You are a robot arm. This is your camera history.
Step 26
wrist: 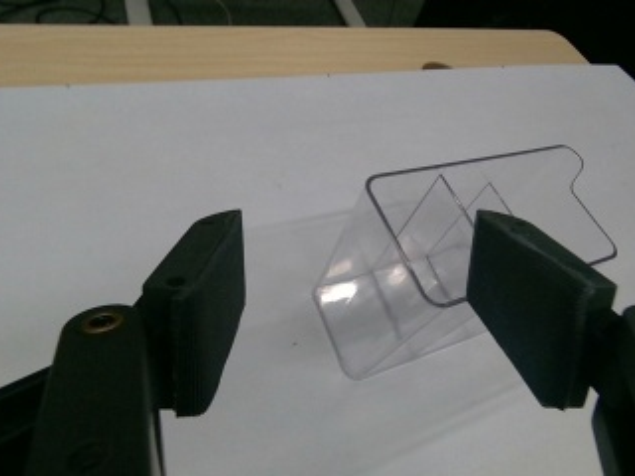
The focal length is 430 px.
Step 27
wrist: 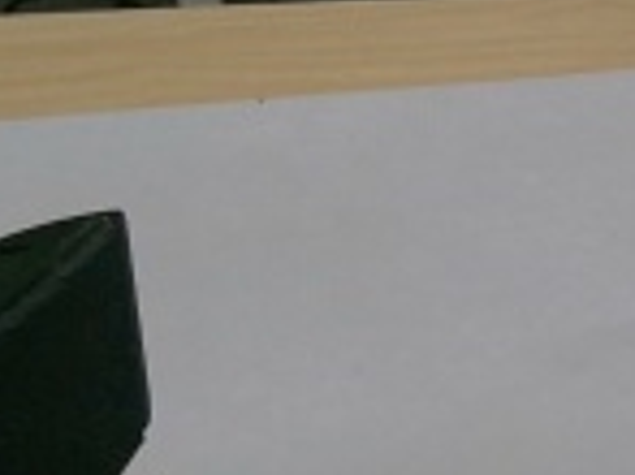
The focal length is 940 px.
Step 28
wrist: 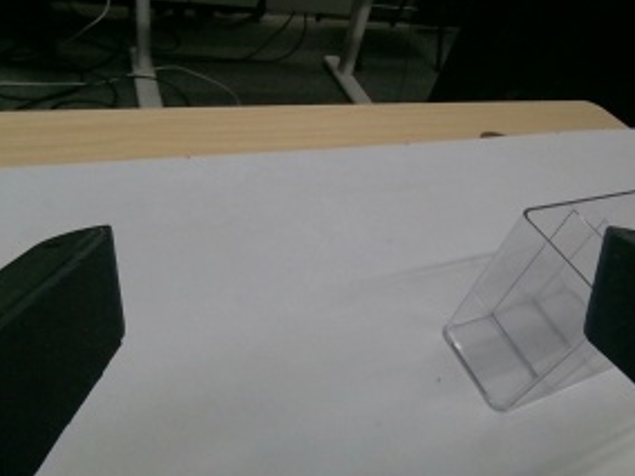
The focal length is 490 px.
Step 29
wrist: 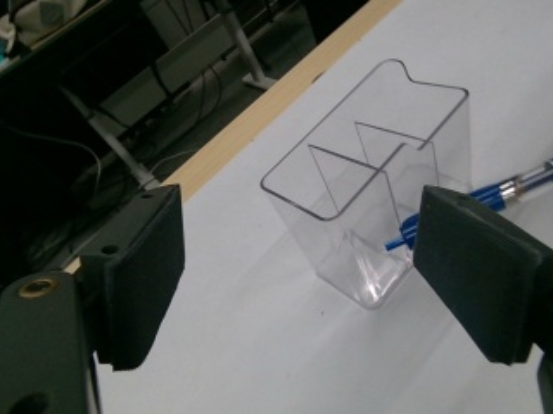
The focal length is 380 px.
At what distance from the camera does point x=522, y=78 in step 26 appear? Point x=522, y=78 in step 26 sits about 442 millimeters away.
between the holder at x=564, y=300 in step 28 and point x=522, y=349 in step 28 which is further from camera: Point x=522, y=349 in step 28 is the farther one.
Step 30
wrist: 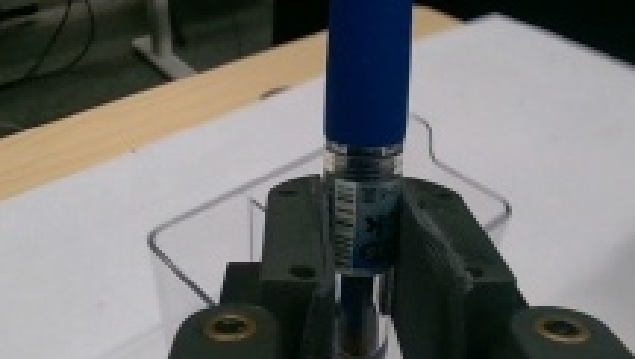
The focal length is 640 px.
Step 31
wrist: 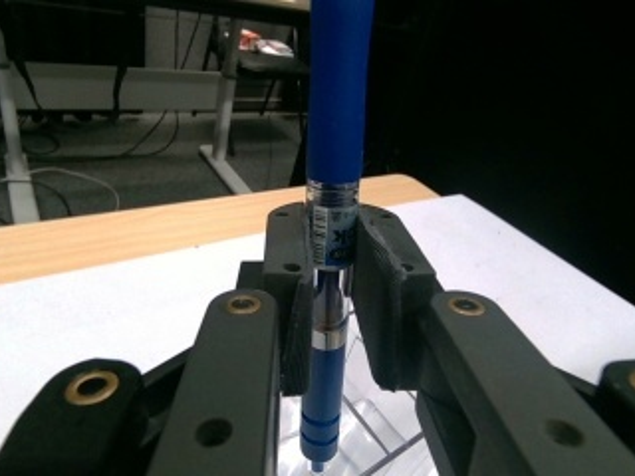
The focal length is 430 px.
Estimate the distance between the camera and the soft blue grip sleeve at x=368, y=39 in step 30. 86 millimeters, roughly.
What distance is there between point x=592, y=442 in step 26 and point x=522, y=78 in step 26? Estimated: 352 millimeters.
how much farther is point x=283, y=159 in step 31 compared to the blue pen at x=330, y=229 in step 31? Estimated 1953 millimeters.
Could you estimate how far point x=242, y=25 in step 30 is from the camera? Approximately 2132 millimeters.
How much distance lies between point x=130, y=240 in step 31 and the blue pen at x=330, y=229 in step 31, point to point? approx 344 millimeters
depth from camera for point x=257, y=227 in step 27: The camera is 338 millimeters from point x=257, y=227 in step 27.
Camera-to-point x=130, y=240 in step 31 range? Maybe 391 millimeters.
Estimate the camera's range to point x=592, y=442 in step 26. Depth: 245 millimeters.
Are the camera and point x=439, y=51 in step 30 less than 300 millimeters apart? No
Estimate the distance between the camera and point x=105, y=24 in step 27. Its depth is about 452 millimeters.
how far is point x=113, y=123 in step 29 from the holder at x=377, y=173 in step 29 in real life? About 1589 millimeters.
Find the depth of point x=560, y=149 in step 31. I'd estimate 857 millimeters.
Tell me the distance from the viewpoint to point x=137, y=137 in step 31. 1881 millimeters, roughly.
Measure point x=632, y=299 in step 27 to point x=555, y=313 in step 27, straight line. They're about 31 millimeters apart.
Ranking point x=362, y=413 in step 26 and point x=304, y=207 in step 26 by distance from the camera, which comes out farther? My answer is point x=304, y=207 in step 26.
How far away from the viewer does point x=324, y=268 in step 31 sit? Somewhere near 100 millimeters.
